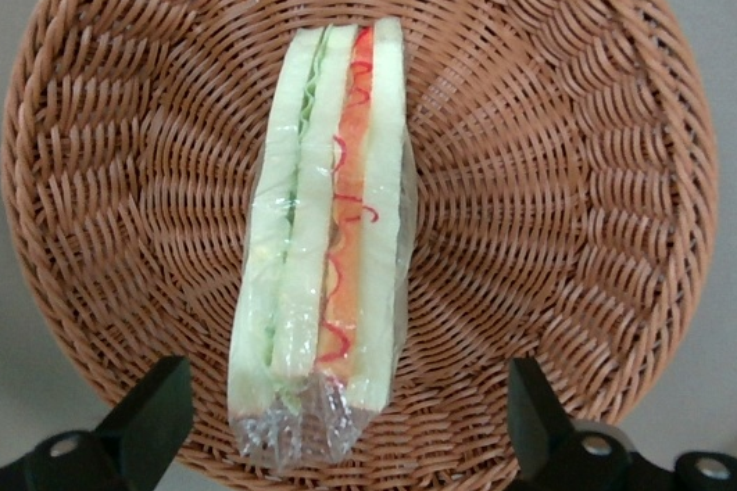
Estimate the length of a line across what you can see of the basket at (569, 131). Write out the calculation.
Actual size ≈ 28.8 cm
Edge pixels: (2, 185), (716, 185)
Size in the image = 716 − 2 = 714 px
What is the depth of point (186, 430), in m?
0.146
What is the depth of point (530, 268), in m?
0.260
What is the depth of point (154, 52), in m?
0.243
